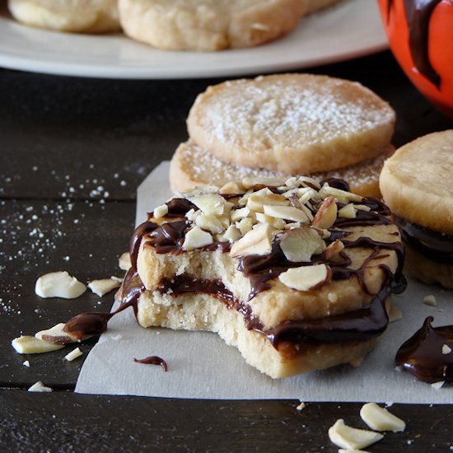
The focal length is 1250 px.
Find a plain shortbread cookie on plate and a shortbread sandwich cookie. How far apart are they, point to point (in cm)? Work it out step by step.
Plain shortbread cookie on plate: at (222, 173), depth ≈ 34.5 cm
Shortbread sandwich cookie: at (271, 270), depth ≈ 28.5 cm
Difference in the image plane ≈ 2.7 cm
Depth difference = 34.5 - 28.5 = 6.0 cm
Total distance = sqrt(difference in the image plane^2 + depth difference^2) = sqrt(2.7^2 + 6.0^2) = 6.6 cm
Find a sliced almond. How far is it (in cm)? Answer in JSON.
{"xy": [306, 277], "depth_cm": 28.0}
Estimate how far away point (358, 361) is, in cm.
28.7
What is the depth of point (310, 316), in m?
0.28
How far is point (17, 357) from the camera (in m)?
0.29
